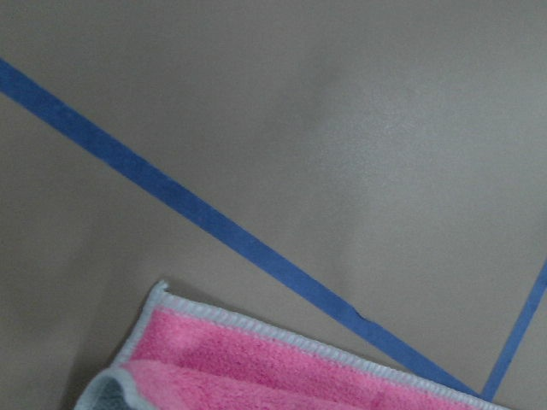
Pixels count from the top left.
What's the depth to point (424, 96)? Answer in cm.
About 20.6cm.
Checking: how far is point (51, 272) from point (531, 301)? Answer in cm.
Around 25.2cm.
Point (531, 301) vs point (293, 18): is the first one nearer the camera?
No.
Please tell me the depth of point (51, 272) as seen from the camera. Answer in cm.
Maybe 15.3cm.
Work out how far point (315, 289) is from the camera's viewpoint. Answer in cm.
18.8cm, roughly.
Range to point (142, 336)? Answer in cm.
Depth: 16.1cm.
camera to point (12, 108) distance pls
Answer in cm.
Roughly 14.8cm.
